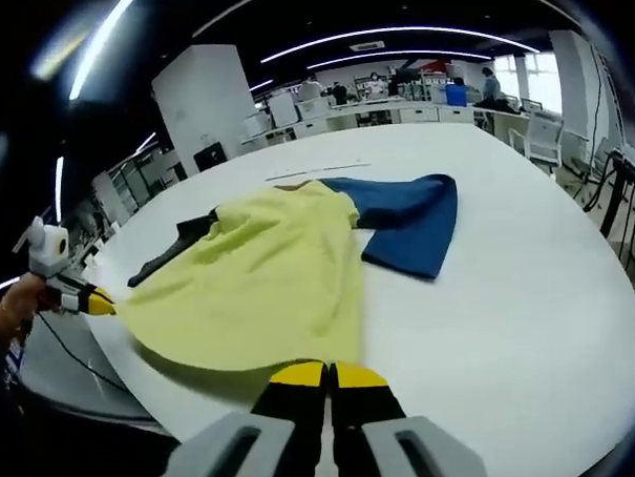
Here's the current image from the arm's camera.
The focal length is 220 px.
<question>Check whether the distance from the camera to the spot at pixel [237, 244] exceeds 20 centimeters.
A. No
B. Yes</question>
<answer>B. Yes</answer>
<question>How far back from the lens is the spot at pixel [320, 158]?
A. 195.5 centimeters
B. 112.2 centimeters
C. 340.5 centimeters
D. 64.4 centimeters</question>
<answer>D. 64.4 centimeters</answer>
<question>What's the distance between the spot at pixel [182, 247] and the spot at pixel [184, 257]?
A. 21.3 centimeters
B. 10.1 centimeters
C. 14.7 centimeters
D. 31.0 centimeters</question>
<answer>B. 10.1 centimeters</answer>
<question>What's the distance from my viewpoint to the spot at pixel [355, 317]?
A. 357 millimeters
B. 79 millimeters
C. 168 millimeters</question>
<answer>C. 168 millimeters</answer>
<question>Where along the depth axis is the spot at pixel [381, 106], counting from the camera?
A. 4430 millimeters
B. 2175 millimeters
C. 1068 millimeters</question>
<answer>B. 2175 millimeters</answer>
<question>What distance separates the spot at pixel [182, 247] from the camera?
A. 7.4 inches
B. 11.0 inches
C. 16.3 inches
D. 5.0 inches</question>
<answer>C. 16.3 inches</answer>
